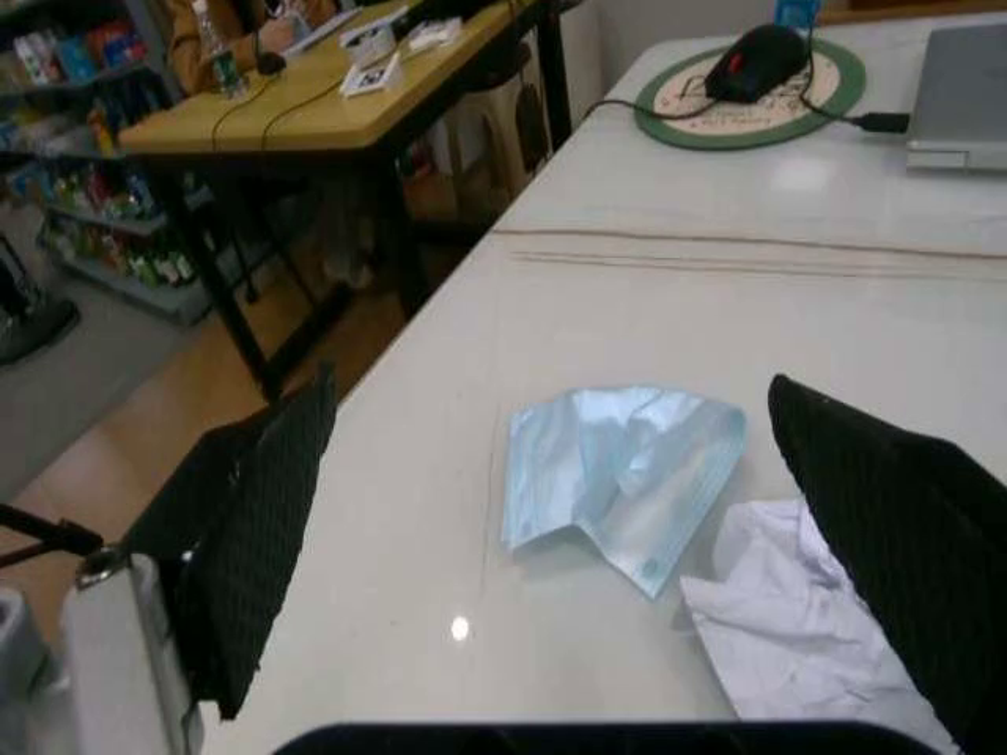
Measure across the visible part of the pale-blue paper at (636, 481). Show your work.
Physical span ≈ 11.7 cm
Edge pixels: (509, 438), (710, 507)
Apparent span = √((710 - 509)² + (507 - 438)²) = 213 px
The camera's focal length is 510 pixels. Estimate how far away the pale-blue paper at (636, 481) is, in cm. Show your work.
Depth = focal length × physical span / apparent span = 510 × 11.7 / 213 = 28.0 cm
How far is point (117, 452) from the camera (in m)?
1.87
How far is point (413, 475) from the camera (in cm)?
32.8
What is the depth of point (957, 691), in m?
0.07
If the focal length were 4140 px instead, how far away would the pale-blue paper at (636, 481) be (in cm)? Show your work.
Depth = focal length × physical span / apparent span = 4140 × 11.7 / 213 = 227.4 cm
